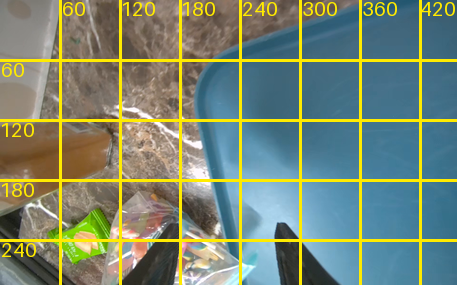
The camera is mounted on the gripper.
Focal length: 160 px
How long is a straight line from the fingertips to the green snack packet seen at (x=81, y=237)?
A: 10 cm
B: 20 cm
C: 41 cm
B
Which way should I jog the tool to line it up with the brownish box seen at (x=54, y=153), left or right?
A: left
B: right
A
